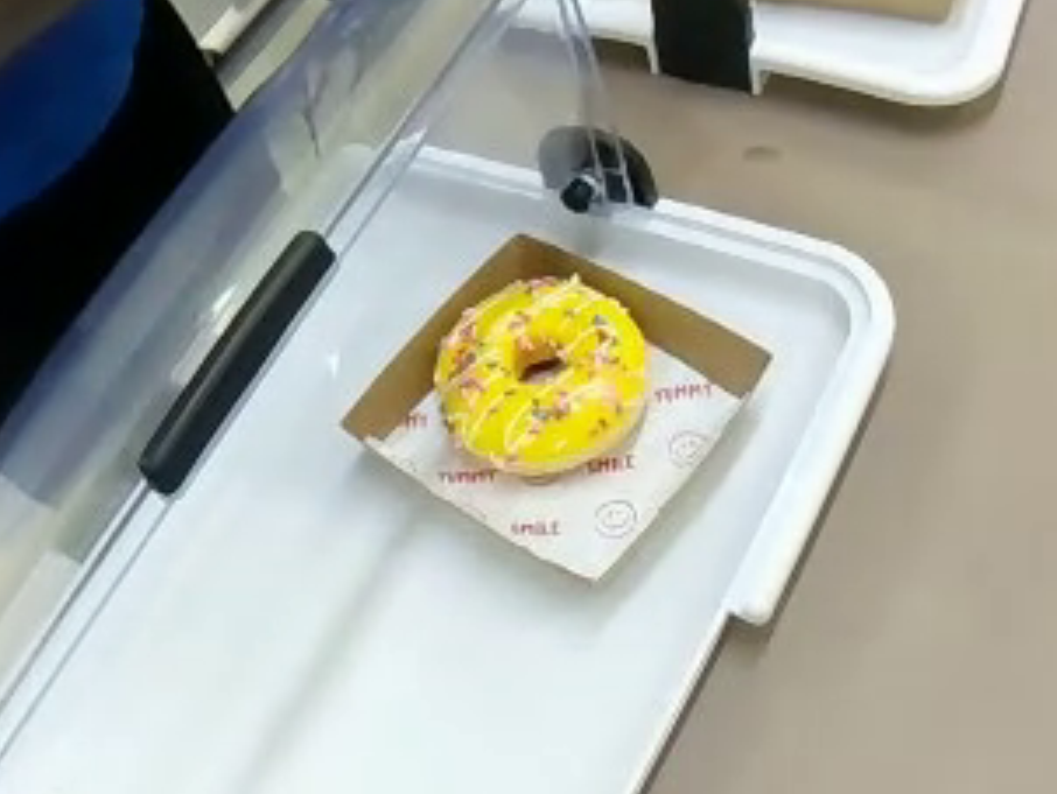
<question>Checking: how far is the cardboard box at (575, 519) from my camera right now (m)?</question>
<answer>0.519</answer>
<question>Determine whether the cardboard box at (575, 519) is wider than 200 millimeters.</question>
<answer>no</answer>
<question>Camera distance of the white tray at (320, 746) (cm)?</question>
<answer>51.2</answer>
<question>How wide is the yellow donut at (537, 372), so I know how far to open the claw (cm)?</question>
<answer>9.1</answer>
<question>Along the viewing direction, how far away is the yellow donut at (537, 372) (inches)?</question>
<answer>21.6</answer>
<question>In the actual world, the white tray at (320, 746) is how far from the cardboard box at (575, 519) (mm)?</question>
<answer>141</answer>
